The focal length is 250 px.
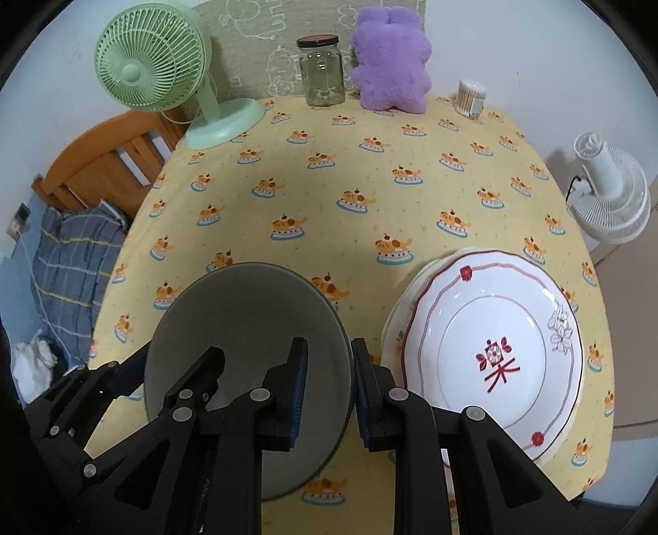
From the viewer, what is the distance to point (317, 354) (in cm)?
11.6

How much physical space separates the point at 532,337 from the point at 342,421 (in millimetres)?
196

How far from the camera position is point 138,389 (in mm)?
211

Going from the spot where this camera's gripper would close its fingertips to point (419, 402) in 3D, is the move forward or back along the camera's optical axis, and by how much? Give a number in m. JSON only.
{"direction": "back", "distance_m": 0.057}

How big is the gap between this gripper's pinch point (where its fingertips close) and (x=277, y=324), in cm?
3.1

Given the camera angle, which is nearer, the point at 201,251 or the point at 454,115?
the point at 201,251

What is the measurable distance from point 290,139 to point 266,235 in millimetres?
189

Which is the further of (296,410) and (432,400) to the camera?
(432,400)

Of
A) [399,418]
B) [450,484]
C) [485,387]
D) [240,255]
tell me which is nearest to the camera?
[399,418]

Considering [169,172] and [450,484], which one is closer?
[450,484]

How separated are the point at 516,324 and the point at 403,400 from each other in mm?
177

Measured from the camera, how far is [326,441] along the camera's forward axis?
0.306ft

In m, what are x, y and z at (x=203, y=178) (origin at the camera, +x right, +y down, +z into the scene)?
(-0.191, -0.160, 0.337)

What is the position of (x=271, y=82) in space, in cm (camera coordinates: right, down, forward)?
(-12.1, -43.3, 41.8)

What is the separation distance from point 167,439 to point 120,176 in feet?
3.102

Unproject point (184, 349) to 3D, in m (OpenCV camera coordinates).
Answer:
(-0.086, 0.041, 0.132)

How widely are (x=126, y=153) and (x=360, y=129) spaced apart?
0.703 m

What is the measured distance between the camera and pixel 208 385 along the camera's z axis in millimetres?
109

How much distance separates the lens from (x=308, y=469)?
8.8 cm

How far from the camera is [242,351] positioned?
0.141 meters

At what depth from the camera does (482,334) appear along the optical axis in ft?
0.589

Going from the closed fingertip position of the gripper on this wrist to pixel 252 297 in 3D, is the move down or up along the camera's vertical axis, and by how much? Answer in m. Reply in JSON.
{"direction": "up", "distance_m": 0.028}

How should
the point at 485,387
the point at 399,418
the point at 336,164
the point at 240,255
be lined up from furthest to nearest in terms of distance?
the point at 336,164 > the point at 240,255 > the point at 485,387 > the point at 399,418

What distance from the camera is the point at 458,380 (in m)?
0.168

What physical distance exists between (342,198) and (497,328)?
0.217 metres

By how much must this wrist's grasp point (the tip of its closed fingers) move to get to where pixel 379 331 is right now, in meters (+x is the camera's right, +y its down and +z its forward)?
(0.045, 0.008, 0.089)

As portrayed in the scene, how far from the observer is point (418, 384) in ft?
0.493
